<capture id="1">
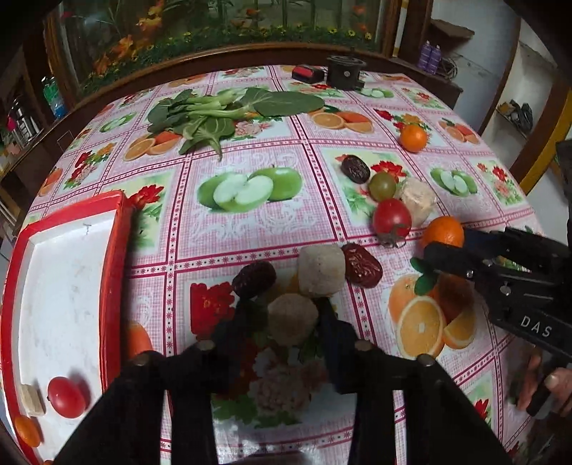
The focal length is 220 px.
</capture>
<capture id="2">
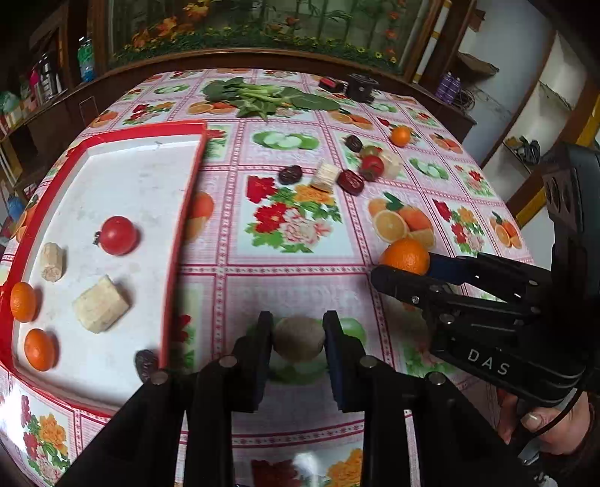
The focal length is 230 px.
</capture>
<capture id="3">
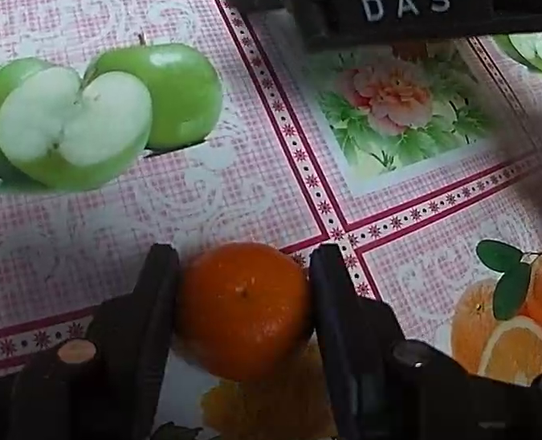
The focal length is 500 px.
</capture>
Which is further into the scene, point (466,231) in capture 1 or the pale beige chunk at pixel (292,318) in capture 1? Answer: point (466,231) in capture 1
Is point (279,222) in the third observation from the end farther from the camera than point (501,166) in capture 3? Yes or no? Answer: no
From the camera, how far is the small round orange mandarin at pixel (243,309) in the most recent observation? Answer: 10.7 centimetres
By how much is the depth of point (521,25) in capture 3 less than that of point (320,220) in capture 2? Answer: 12.0 centimetres
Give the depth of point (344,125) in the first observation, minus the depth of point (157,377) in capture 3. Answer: 14.1 centimetres
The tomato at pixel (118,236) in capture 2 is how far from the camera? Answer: 13.6 centimetres
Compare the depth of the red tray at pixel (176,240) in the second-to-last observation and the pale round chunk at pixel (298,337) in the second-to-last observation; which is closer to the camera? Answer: the pale round chunk
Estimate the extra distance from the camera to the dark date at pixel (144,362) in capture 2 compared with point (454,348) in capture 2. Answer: 3.5 centimetres
